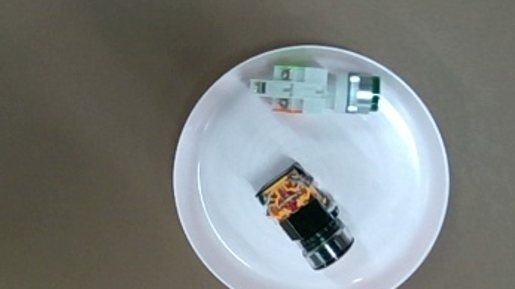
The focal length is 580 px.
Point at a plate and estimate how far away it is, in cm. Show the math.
Location: (378, 161)
Edges: (214, 83), (406, 276)
Size in pixels = sqrt((406 - 214)^2 + (276 - 83)^2) = 272 px
Actual size ≈ 18.4 cm
Depth = focal length * actual size / size in pixels = 580 * 18.4 / 272 = 39.2 cm
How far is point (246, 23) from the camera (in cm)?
39.6
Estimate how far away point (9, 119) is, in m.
0.423
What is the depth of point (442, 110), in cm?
38.9
